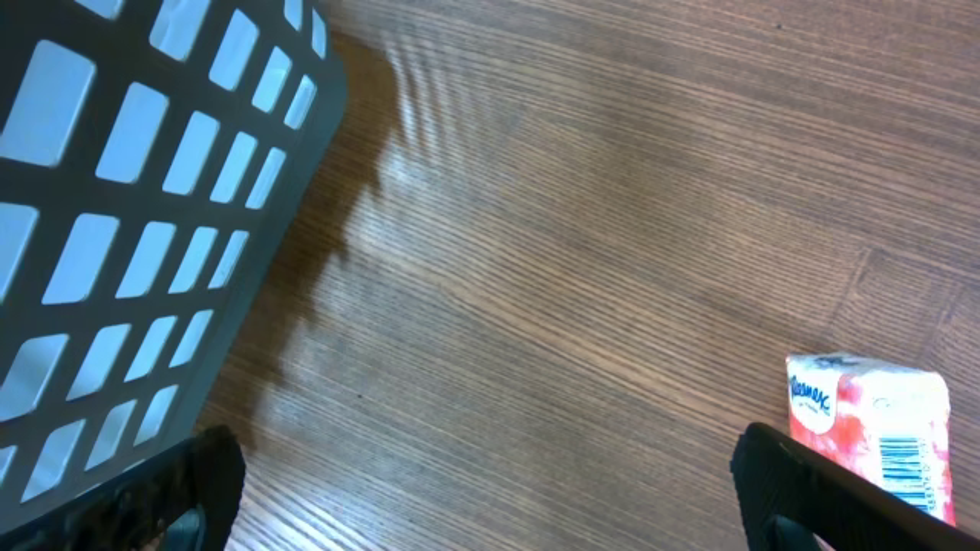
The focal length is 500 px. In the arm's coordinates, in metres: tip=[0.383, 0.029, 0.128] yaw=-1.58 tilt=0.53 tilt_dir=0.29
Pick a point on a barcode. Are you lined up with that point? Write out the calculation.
Barcode: pixel (907, 481)
Where the gripper would land: (539, 365)
Gap right in the image ≈ 0.123 m
Gap up in the image ≈ -0.028 m
Image right, in the arm's axes = (cos(yaw), sin(yaw)) = (cos(-1.58), sin(-1.58)) = (-0.009, -1.000)
Image up, in the arm's axes = (-sin(yaw), cos(yaw)) = (1.000, -0.009)
Move = gap right * image right + gap up * image up = 0.123 * (-0.009, -1.000) + (-0.028) * (1.000, -0.009) = (-0.029, -0.123) m
Target = tip + move = (0.383, 0.029) + (-0.029, -0.123) = (0.354, -0.094) m
Distance to move = sqrt((-0.029)^2 + (-0.123)^2) = 0.126 m
Lined up (within 0.02 m)? 0.126 >= 0.02, so no
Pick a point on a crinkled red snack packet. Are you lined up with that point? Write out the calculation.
Crinkled red snack packet: pixel (868, 404)
Where the gripper would land: (539, 365)
Gap right in the image ≈ 0.113 m
Gap up in the image ≈ -0.004 m
Image right, in the arm's axes = (cos(yaw), sin(yaw)) = (cos(-1.58), sin(-1.58)) = (-0.009, -1.000)
Image up, in the arm's axes = (-sin(yaw), cos(yaw)) = (1.000, -0.009)
Move = gap right * image right + gap up * image up = 0.113 * (-0.009, -1.000) + (-0.004) * (1.000, -0.009) = (-0.005, -0.113) m
Target = tip + move = (0.383, 0.029) + (-0.005, -0.113) = (0.378, -0.084) m
Distance to move = sqrt((-0.005)^2 + (-0.113)^2) = 0.113 m
Lined up (within 0.02 m)? 0.113 >= 0.02, so no
